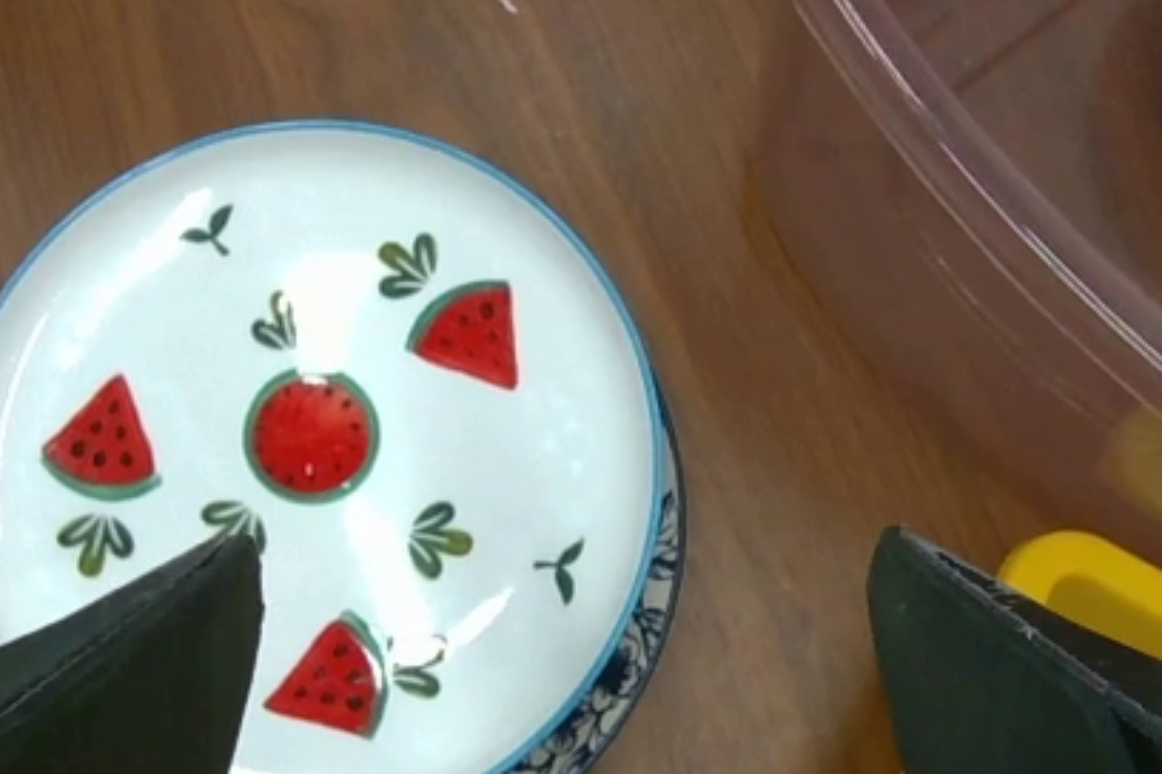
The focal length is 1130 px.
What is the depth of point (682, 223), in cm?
38.7
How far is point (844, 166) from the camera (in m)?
0.391
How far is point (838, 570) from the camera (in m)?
0.358
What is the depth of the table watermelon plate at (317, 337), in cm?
32.7
